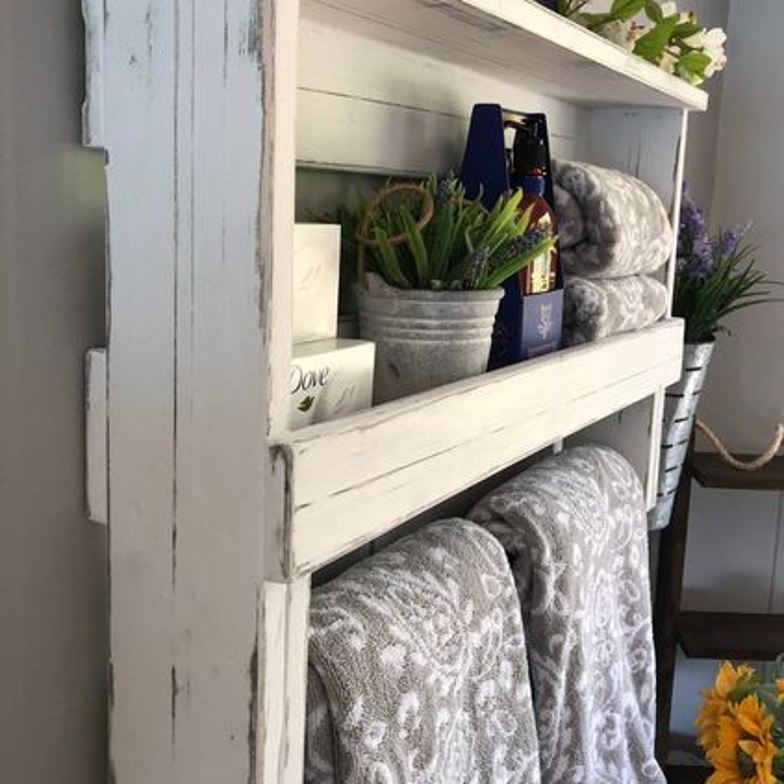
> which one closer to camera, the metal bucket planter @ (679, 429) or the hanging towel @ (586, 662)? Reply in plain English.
Looking at the metal bucket planter @ (679, 429) and the hanging towel @ (586, 662), what sits nearer the lens is the hanging towel.
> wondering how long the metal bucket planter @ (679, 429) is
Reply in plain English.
At its longest, the metal bucket planter @ (679, 429) measures roughly 0.23 m.
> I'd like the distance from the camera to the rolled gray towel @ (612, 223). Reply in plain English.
The rolled gray towel @ (612, 223) sits 1.46 m from the camera.
